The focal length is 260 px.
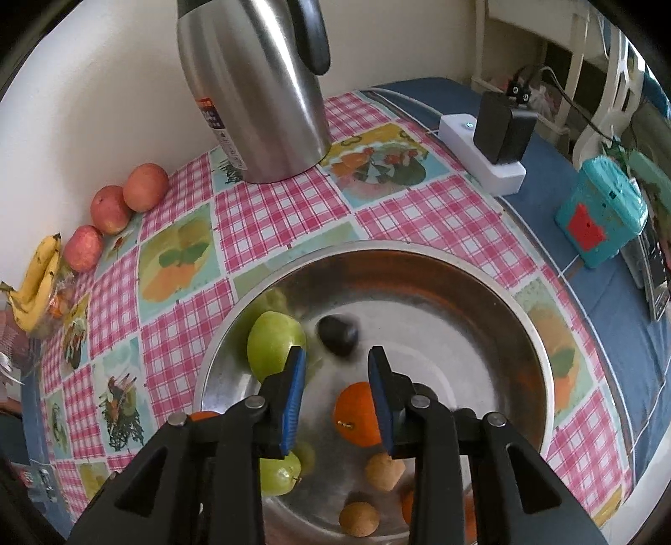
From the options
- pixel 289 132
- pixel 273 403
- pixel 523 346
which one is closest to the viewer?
pixel 273 403

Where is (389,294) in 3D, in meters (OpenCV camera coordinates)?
(0.039, 0.004, 0.180)

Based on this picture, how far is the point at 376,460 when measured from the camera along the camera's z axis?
0.129m

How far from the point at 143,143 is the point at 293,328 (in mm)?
370

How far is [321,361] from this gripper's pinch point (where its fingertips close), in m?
0.050

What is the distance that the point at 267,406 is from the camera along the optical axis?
0.245ft

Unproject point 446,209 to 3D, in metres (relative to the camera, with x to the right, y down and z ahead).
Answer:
(0.100, -0.071, 0.208)

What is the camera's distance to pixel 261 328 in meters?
0.155

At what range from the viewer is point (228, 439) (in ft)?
0.189

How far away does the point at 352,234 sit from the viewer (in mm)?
210

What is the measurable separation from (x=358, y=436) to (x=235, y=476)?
9.4 cm

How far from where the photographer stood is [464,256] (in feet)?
0.615

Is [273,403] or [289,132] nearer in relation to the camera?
[273,403]

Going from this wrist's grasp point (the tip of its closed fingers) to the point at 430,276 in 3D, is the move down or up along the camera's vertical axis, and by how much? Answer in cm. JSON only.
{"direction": "up", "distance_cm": 4.4}

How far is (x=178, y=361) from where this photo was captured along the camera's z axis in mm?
192

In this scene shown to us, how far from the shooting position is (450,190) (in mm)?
216

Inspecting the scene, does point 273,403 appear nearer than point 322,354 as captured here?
Yes

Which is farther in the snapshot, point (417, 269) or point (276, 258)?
point (276, 258)

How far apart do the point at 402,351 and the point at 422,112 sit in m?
0.313

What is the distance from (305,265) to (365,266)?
0.040 m

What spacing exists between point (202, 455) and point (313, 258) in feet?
0.441

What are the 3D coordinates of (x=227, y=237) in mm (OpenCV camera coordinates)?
(-104, -50, 233)

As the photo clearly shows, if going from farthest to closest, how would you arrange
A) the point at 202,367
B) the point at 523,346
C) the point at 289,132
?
the point at 289,132 → the point at 202,367 → the point at 523,346

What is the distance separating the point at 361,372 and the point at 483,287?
99 mm

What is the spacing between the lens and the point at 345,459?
0.474ft

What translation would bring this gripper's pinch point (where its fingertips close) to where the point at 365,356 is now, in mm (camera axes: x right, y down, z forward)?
(20, 10, 43)

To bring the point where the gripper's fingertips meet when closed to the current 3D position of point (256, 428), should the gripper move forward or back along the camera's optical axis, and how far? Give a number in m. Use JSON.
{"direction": "back", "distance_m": 0.062}
